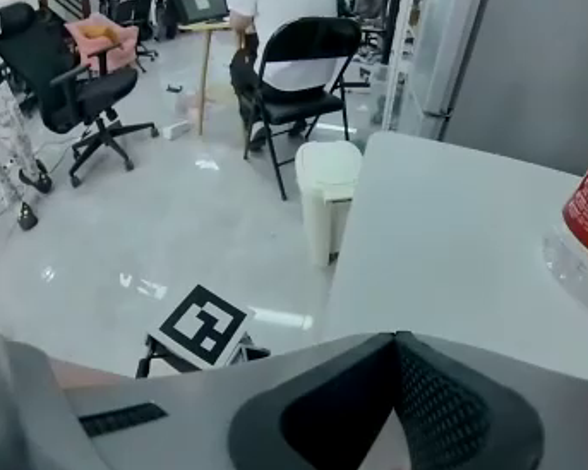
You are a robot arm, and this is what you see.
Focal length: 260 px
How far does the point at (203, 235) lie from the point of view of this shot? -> Around 120.7 cm.
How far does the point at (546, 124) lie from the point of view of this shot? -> Around 32.6 cm.
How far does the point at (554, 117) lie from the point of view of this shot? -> Around 30.8 cm.
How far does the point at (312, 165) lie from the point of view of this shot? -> Around 79.6 cm.
